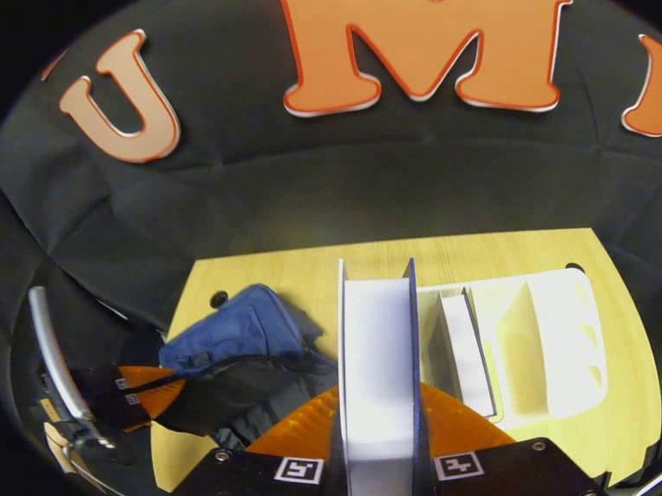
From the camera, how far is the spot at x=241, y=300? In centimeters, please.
48.6 centimeters
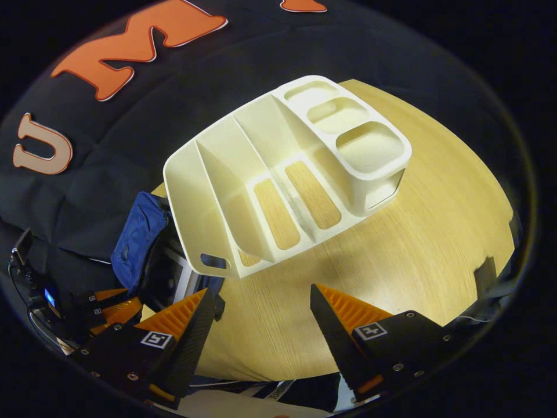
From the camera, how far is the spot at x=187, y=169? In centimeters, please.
34.6 centimeters
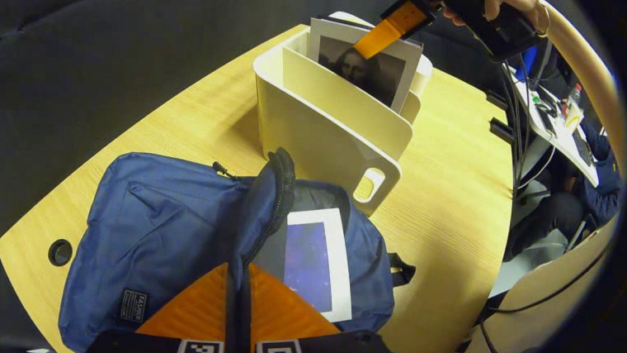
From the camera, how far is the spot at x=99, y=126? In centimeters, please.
34.7 centimeters
